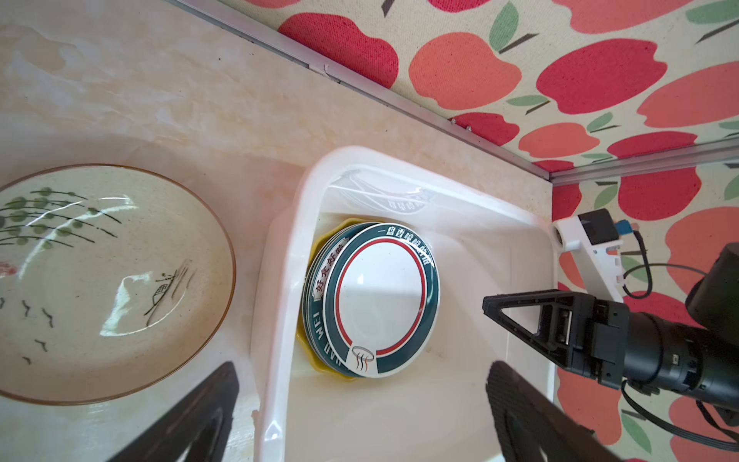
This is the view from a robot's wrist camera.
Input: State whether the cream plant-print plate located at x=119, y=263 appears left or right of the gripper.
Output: I'd say left.
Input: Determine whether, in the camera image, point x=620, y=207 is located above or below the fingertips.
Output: Point x=620, y=207 appears above the fingertips in the camera image.
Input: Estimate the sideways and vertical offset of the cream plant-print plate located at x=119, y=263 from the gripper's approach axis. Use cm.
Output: Move 21.9 cm to the left and 4.4 cm down.
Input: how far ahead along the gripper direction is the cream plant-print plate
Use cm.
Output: About 12.9 cm along the axis.
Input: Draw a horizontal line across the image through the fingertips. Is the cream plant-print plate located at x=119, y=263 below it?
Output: No.
